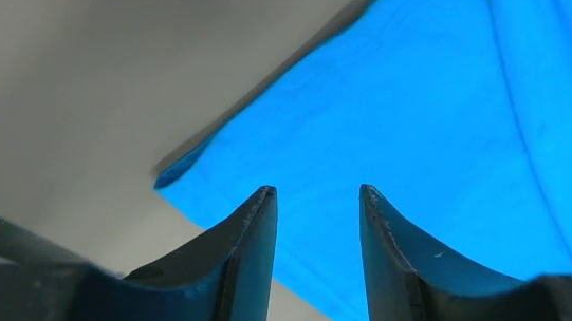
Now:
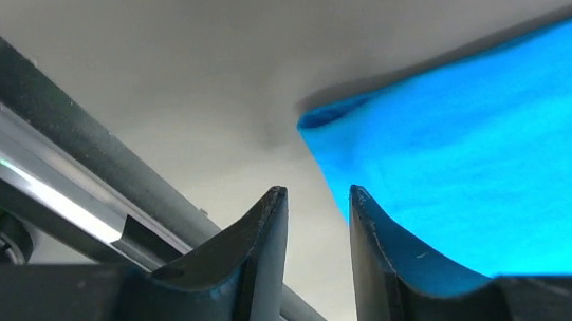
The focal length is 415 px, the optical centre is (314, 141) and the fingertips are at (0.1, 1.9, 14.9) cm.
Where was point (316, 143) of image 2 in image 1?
[174, 195]
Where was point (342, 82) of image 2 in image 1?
[181, 144]
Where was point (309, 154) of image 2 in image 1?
[170, 206]
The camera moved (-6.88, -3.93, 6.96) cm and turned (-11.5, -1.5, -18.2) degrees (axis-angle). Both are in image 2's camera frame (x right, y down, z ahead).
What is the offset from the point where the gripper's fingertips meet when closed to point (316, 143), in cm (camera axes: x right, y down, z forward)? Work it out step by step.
Same point in image 1: (174, 195)
Lens distortion: small
Corrected for the turn = (174, 195) rotated by (11.5, 1.5, 18.2) degrees = (189, 68)
Shift in x = 189 − 316 = -127 px
Pixels from centre = 189 − 314 = -125 px
Depth = (focal length × move right − pixels from centre × move ahead) / shift = (415 × (-6.88) − (-125) × 6.96) / (-127) = (-2855.2 − (-870)) / (-127) = -1985.2 / (-127) = 15.6 cm
Right of the camera = (x − centre x) × depth / focal length = (316 − 314) × 15.6 / 415 = 0.1 cm
Down from the camera = (y − centre y) × depth / focal length = (143 − 141) × 15.6 / 415 = 0.1 cm
From the fingertips = (right, down, depth) − fingertips = (0.1, 0.1, 15.6) − (0.1, 1.9, 14.9) = (0.0, -1.8, 0.7) cm
Between the fingers? no
